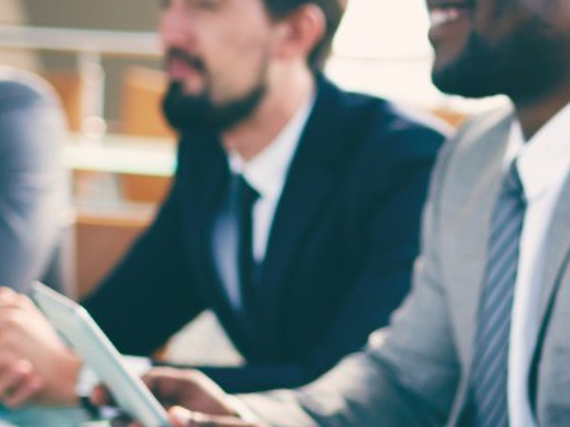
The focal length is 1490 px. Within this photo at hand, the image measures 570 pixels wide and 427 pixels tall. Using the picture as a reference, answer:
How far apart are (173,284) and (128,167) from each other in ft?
3.56

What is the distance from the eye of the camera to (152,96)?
574cm

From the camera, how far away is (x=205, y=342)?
3044 millimetres

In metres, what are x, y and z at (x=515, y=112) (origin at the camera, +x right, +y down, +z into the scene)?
(0.33, -0.15, 2.11)

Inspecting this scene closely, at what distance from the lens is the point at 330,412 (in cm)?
205

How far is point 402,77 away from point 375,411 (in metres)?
7.13

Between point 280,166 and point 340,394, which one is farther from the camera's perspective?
point 280,166

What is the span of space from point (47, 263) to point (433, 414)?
3.80ft

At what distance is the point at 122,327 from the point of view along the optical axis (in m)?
2.99

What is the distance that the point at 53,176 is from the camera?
300 cm

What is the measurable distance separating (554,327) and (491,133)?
1.60 ft

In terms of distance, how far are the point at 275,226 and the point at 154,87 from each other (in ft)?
10.3

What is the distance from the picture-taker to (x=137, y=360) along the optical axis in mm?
2432

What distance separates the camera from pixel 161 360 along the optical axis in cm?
296

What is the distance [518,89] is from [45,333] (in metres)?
0.80

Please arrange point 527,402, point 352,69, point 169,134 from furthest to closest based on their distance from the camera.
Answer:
point 352,69, point 169,134, point 527,402

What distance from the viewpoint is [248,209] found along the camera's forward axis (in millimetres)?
2853

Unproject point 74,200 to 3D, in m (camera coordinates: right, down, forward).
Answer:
(-0.64, -0.04, 4.72)

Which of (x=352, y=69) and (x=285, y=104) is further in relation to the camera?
(x=352, y=69)

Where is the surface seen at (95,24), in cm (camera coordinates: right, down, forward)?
(-124, -124, 1009)

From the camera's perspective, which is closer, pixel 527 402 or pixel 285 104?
pixel 527 402

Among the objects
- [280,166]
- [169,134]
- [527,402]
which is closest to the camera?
[527,402]

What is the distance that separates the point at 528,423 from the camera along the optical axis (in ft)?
5.98
